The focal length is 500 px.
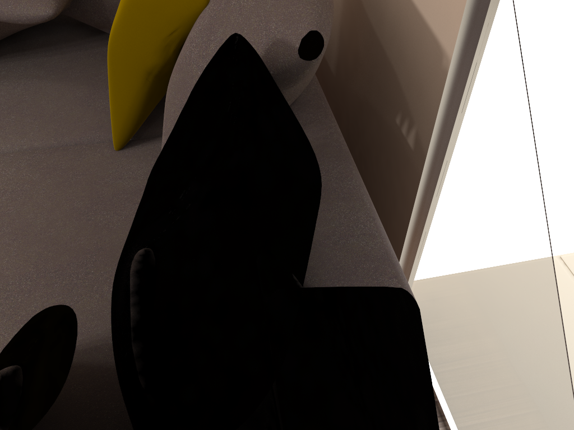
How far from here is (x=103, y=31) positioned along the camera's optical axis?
188 cm

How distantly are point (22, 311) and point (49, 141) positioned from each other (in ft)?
2.06

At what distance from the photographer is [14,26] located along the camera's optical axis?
5.04 ft

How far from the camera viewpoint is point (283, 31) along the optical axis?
91 centimetres

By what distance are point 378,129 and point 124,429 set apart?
1.08m

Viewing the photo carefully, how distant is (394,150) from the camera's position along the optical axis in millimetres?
1431

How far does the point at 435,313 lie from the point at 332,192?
61 centimetres

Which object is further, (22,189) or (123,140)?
(123,140)

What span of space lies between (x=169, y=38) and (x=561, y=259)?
1573 mm

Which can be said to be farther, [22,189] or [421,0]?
[22,189]

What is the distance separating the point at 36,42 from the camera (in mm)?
1807

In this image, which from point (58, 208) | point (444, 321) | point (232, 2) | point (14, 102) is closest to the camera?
point (232, 2)

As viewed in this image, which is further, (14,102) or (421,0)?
(14,102)

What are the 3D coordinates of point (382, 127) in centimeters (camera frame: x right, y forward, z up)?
(29, 150, 26)

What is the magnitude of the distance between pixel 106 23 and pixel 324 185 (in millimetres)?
1163

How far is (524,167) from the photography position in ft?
2.97

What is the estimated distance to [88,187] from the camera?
4.35 ft

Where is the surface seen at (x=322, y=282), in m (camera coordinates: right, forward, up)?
(0.06, 0.87, -0.12)

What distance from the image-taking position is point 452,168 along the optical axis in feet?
3.88

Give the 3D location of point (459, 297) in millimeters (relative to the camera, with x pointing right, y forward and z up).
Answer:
(433, 1249, -208)

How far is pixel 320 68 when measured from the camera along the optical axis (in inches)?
84.5

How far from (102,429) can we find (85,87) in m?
1.13

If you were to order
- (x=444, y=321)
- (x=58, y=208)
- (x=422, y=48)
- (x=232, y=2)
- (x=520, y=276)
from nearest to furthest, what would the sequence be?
(x=520, y=276) < (x=232, y=2) < (x=422, y=48) < (x=58, y=208) < (x=444, y=321)
